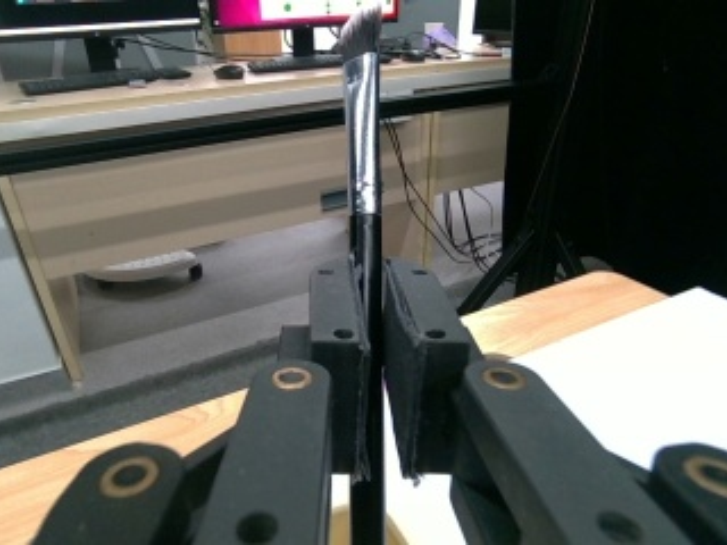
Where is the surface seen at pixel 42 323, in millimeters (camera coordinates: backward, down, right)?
(-1199, 133, -836)

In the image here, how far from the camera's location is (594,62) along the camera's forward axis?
1.274 m

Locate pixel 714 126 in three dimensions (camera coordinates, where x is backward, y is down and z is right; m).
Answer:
(-1.254, -0.351, 0.835)

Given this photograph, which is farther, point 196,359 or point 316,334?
point 196,359

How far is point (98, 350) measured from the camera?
146.2 centimetres

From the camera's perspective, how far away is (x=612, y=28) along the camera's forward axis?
1264 millimetres

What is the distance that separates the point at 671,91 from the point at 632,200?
12.01 inches

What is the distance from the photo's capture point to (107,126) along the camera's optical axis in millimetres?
1082

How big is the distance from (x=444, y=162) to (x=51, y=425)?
54.77 inches

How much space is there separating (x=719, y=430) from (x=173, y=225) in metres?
1.220

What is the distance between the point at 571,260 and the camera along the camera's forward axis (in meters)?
1.469

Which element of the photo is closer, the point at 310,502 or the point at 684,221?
the point at 310,502

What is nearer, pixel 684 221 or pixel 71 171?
pixel 71 171

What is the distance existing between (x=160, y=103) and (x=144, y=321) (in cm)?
80.0

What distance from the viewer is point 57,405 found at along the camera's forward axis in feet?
4.106

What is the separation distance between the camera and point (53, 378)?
130.0 cm

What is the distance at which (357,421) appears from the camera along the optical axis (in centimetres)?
8.0

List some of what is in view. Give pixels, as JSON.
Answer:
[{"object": "slim black-handled brush", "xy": [360, 171]}]
